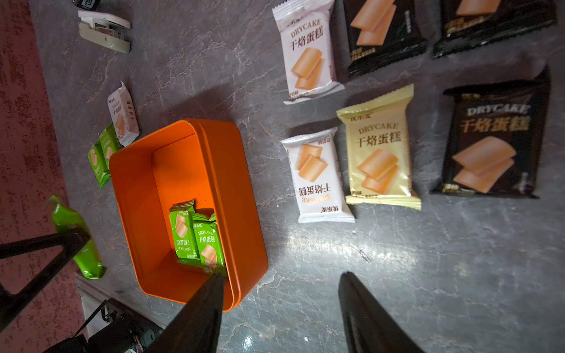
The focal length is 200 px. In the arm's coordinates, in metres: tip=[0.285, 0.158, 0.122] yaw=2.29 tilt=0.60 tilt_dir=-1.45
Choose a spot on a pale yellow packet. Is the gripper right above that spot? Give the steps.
Pale yellow packet: pixel (373, 120)
Spot straight below the gripper: (334, 217)
Gap right in the image ≈ 0.027 m
Gap up in the image ≈ 0.080 m
Image right, in the arm's axes = (cos(yaw), sin(yaw)) = (cos(2.29), sin(2.29)) = (-0.659, 0.752)
Image up, in the arm's axes = (-sin(yaw), cos(yaw)) = (-0.752, -0.659)
Move = gap right × image right + gap up × image up = 0.027 × (-0.659, 0.752) + 0.080 × (-0.752, -0.659) = (-0.078, -0.032) m
New position = tip + move = (0.285, 0.158) + (-0.078, -0.032) = (0.207, 0.126) m
Length of the move = √((-0.078)² + (-0.032)²) = 0.084 m
Lined up (within 0.02 m)? 0.084 ≥ 0.02, so no
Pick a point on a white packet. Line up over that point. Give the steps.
White packet: pixel (310, 150)
Spot straight below the gripper: (334, 217)
Gap right in the image ≈ -0.024 m
Gap up in the image ≈ 0.058 m
Image right, in the arm's axes = (cos(yaw), sin(yaw)) = (cos(2.29), sin(2.29)) = (-0.659, 0.752)
Image up, in the arm's axes = (-sin(yaw), cos(yaw)) = (-0.752, -0.659)
Move = gap right × image right + gap up × image up = -0.024 × (-0.659, 0.752) + 0.058 × (-0.752, -0.659) = (-0.028, -0.056) m
New position = tip + move = (0.285, 0.158) + (-0.028, -0.056) = (0.257, 0.102) m
Length of the move = √((-0.028)² + (-0.056)²) = 0.063 m
Lined up before the move (within 0.02 m)? 0.063 ≥ 0.02, so no
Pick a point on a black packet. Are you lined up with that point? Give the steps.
Black packet: pixel (501, 111)
Spot straight below the gripper: (334, 217)
Gap right in the image ≈ 0.097 m
Gap up in the image ≈ 0.082 m
Image right, in the arm's axes = (cos(yaw), sin(yaw)) = (cos(2.29), sin(2.29)) = (-0.659, 0.752)
Image up, in the arm's axes = (-sin(yaw), cos(yaw)) = (-0.752, -0.659)
Move = gap right × image right + gap up × image up = 0.097 × (-0.659, 0.752) + 0.082 × (-0.752, -0.659) = (-0.126, 0.019) m
New position = tip + move = (0.285, 0.158) + (-0.126, 0.019) = (0.159, 0.177) m
Length of the move = √((-0.126)² + 0.019²) = 0.127 m
Lined up (within 0.02 m)? 0.127 ≥ 0.02, so no
